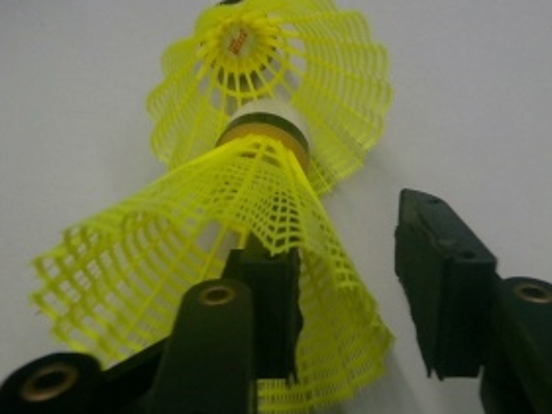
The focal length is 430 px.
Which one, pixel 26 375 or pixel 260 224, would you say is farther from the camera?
pixel 260 224

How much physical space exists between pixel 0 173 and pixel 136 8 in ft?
0.305

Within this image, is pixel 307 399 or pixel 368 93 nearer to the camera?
pixel 307 399

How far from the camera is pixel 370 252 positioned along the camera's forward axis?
12.8 cm

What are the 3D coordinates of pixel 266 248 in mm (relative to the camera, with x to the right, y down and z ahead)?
(-2, 7, 76)

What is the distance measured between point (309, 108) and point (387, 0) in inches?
4.58

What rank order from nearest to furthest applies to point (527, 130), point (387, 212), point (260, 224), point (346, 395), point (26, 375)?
point (26, 375) → point (260, 224) → point (346, 395) → point (387, 212) → point (527, 130)

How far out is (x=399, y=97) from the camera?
165 millimetres

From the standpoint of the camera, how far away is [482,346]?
7.1cm

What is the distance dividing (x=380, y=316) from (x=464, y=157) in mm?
73

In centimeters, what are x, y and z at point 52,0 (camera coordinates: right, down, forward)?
(-9.4, -8.8, 18.7)

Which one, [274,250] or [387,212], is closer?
[274,250]

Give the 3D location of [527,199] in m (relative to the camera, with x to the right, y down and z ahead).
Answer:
(0.088, -0.003, 0.141)

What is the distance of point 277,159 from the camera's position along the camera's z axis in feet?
0.303

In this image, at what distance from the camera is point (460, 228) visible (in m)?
0.077

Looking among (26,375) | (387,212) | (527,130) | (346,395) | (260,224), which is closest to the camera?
(26,375)

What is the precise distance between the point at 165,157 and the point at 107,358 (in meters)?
0.052

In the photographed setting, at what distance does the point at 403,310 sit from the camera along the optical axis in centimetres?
11.9

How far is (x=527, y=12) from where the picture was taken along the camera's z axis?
0.671 ft

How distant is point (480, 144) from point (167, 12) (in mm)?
141

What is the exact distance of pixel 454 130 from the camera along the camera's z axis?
0.157 metres

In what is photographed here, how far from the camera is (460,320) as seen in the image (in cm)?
7.0

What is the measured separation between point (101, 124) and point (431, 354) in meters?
0.128
